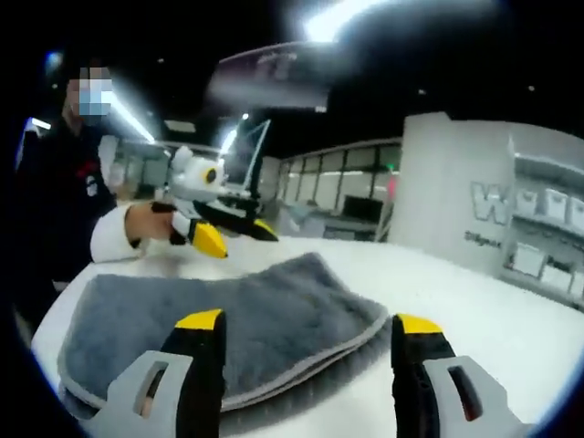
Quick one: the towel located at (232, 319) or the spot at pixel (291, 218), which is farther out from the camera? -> The spot at pixel (291, 218).
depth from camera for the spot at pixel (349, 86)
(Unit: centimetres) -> 225 cm.
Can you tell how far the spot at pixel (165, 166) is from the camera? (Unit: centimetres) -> 360 cm.
